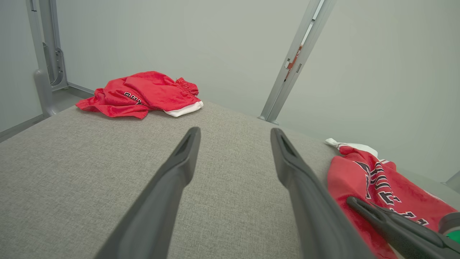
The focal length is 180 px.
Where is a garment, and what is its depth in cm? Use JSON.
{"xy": [141, 92], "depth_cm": 32.9}
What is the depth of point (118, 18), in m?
0.681
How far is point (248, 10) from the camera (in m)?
0.608
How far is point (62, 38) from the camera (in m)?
0.752
